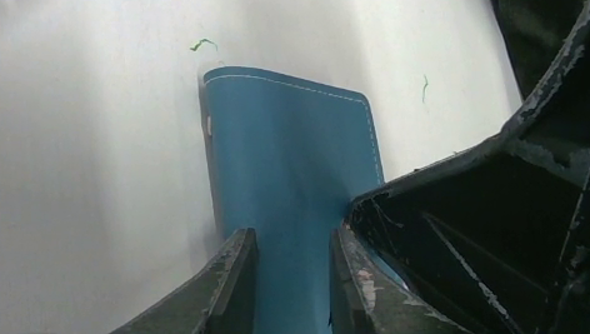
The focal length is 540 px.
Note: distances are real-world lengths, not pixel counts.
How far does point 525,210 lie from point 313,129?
0.087 metres

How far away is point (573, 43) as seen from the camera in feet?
0.266

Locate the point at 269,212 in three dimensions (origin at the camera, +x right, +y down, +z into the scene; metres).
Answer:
(-0.008, 0.014, 0.165)

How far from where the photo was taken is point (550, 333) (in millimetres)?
93

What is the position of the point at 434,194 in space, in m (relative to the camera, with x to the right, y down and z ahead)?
(0.035, 0.007, 0.134)

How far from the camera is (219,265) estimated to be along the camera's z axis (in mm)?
113

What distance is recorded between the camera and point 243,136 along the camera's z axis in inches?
6.52

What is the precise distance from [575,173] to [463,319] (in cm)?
5.5

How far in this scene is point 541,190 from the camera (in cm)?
10.3

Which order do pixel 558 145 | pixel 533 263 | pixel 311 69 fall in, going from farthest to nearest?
pixel 311 69 > pixel 533 263 > pixel 558 145

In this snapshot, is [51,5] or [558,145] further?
[51,5]

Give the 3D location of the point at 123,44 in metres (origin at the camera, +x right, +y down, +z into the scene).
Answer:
(-0.050, -0.035, 0.157)

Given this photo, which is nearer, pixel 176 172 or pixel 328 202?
pixel 176 172

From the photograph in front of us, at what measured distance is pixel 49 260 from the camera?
0.421 ft

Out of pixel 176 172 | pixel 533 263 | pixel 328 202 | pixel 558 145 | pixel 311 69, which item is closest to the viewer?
pixel 558 145

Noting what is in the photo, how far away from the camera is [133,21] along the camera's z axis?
0.529ft

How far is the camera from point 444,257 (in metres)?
0.136

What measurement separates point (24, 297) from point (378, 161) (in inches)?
5.10

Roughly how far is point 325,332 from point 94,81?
0.101 metres

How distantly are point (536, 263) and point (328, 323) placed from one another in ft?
0.254

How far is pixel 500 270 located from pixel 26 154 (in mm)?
114

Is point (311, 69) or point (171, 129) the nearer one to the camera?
point (171, 129)

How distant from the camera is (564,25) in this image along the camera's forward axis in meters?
0.333
